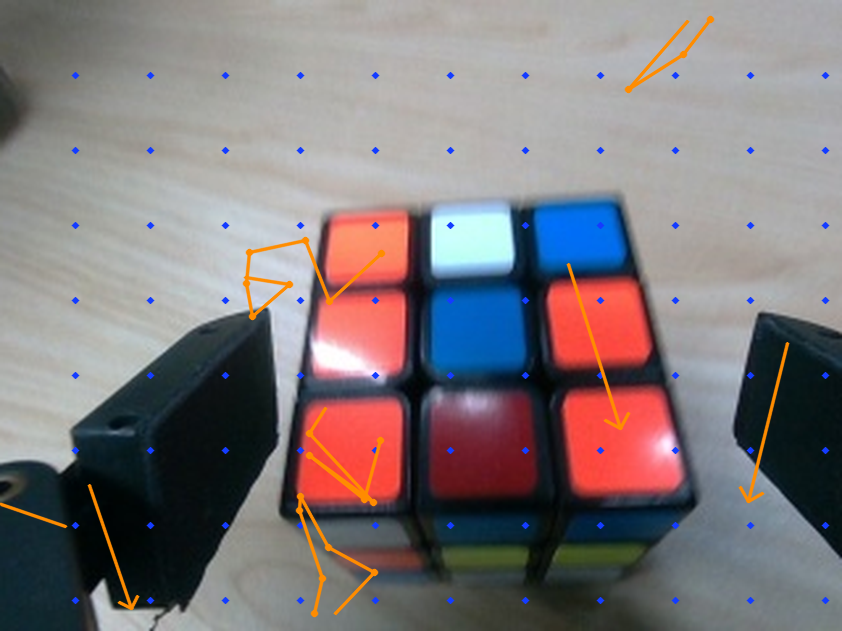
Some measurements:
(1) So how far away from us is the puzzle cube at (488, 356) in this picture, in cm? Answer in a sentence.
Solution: Measured from the camera, the puzzle cube at (488, 356) is 9 cm away.
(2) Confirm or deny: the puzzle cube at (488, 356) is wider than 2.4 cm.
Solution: Yes
